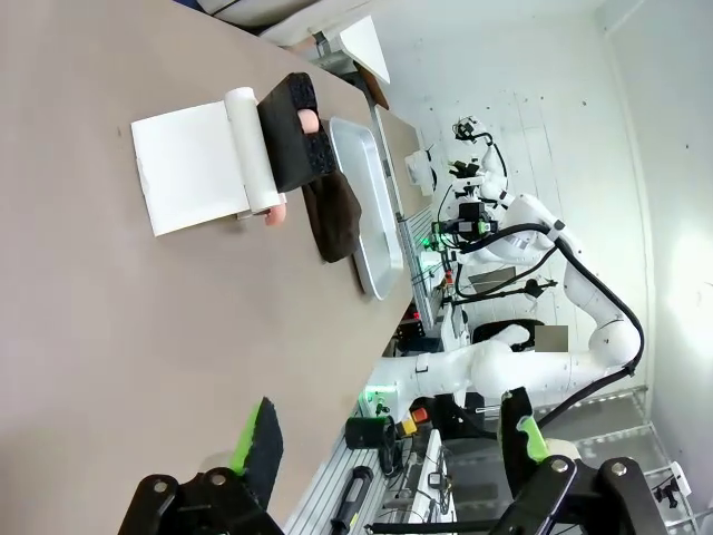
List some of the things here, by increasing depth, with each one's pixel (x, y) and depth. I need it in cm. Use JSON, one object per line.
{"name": "white paper roll", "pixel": [241, 104], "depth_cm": 31.6}
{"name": "dark brown cloth", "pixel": [334, 212], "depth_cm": 61.5}
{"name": "black screwdriver", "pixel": [354, 492], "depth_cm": 82.8}
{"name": "white plastic tray", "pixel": [379, 260], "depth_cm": 89.9}

